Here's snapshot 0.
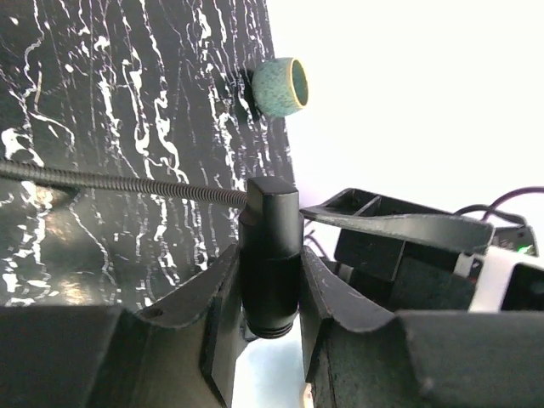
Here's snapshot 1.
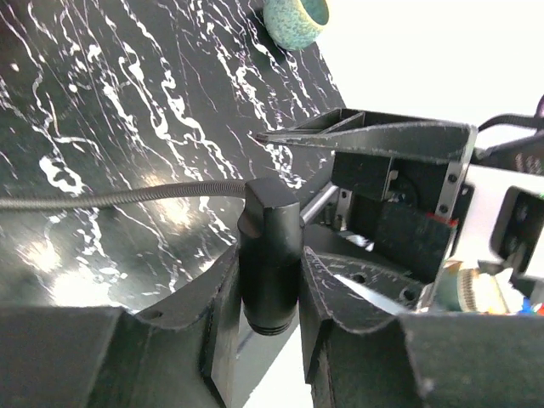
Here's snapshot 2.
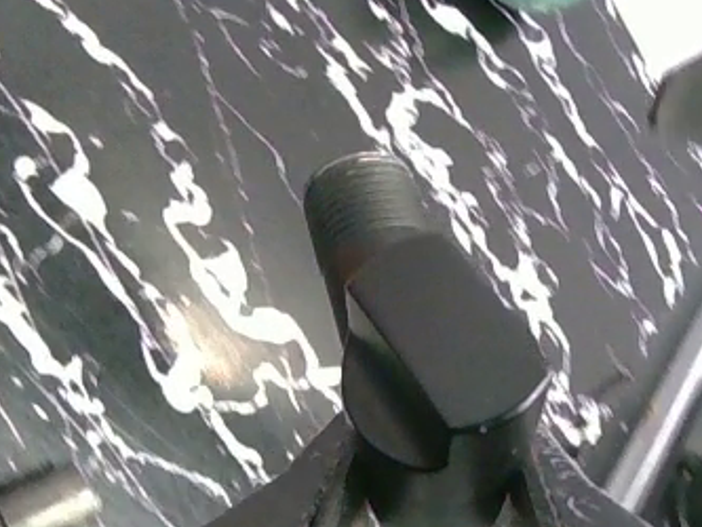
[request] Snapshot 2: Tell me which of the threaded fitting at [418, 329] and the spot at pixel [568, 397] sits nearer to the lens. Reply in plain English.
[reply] The threaded fitting at [418, 329].
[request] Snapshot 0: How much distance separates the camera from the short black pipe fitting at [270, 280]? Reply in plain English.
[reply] 12.4cm or so.
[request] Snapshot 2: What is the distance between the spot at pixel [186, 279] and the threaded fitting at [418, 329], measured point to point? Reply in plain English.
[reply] About 23.0cm, straight-line.
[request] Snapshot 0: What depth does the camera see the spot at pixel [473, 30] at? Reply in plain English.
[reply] Depth: 61.8cm.
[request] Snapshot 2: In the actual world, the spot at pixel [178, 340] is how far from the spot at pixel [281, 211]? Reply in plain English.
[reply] That's roughly 7.6cm.
